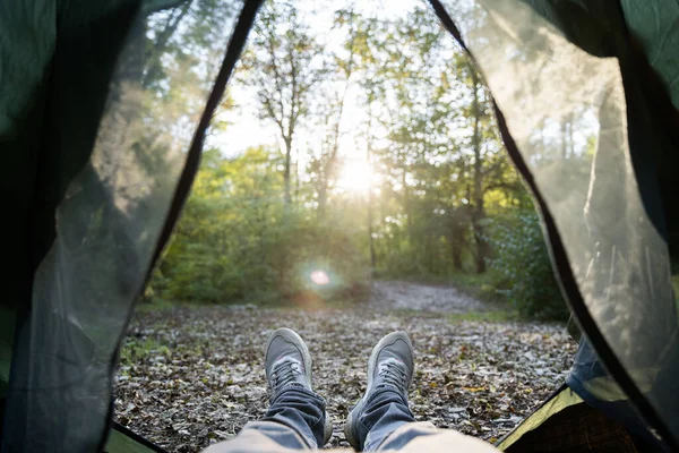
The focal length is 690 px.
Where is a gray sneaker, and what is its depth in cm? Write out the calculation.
Pixel: (384, 374)
Edges: (346, 439), (406, 334)
Apparent size = √((406 − 346)² + (439 − 334)²) = 121 px
Actual size ≈ 29.9 cm
Depth = focal length × actual size ÷ apparent size = 690 × 29.9 ÷ 121 = 170.5 cm
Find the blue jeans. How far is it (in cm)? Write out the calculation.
Pixel: (314, 415)
Edges: (266, 412), (414, 418)
Apparent size = √((414 − 266)² + (418 − 412)²) = 148 px
Actual size ≈ 30.1 cm
Depth = focal length × actual size ÷ apparent size = 690 × 30.1 ÷ 148 = 140.3 cm
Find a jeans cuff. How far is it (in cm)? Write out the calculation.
Pixel: (299, 391)
Edges: (272, 394), (324, 398)
Apparent size = √((324 − 272)² + (398 − 394)²) = 52 px
Actual size ≈ 11.3 cm
Depth = focal length × actual size ÷ apparent size = 690 × 11.3 ÷ 52 = 149.9 cm
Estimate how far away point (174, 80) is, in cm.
111.8
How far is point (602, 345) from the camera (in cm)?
112.2
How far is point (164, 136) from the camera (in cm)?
110.4
